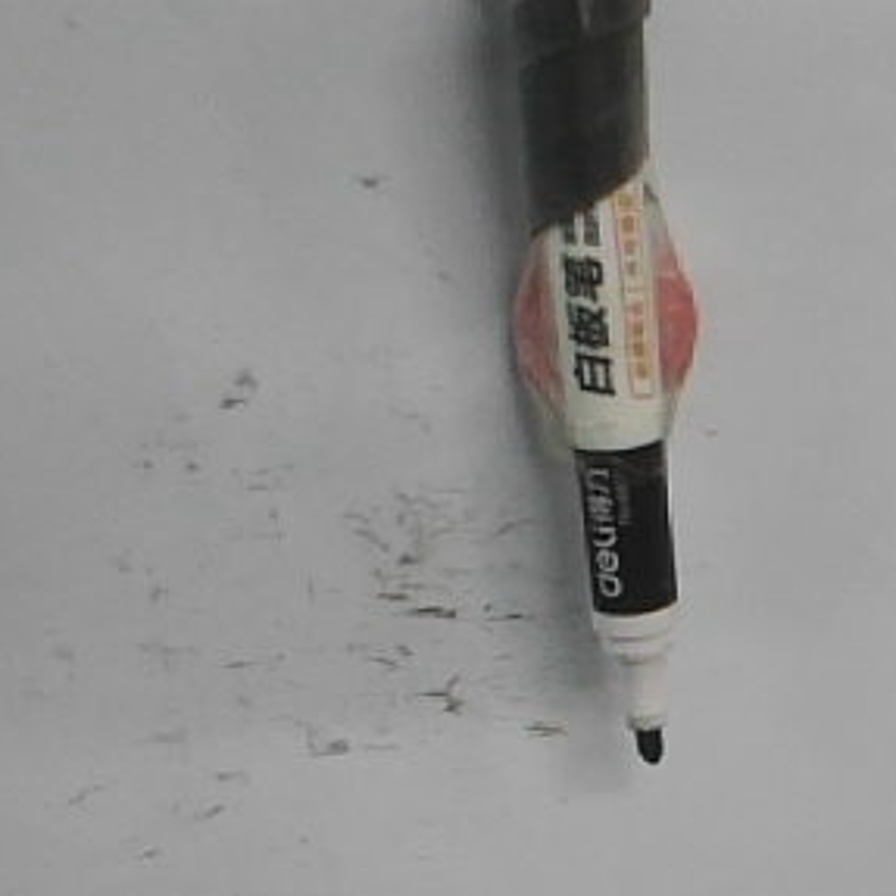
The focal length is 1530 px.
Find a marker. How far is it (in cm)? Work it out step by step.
Position in the image: (607, 304)
Opposite edges: (529, 379), (679, 379)
Apparent size = 679 − 529 = 150 px
Physical size ≈ 2.4 cm
Distance from the camera = focal length × physical size ÷ apparent size = 1530 × 2.4 ÷ 150 = 24.5 cm
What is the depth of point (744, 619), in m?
0.278
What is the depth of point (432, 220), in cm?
24.8
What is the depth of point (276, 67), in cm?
23.7
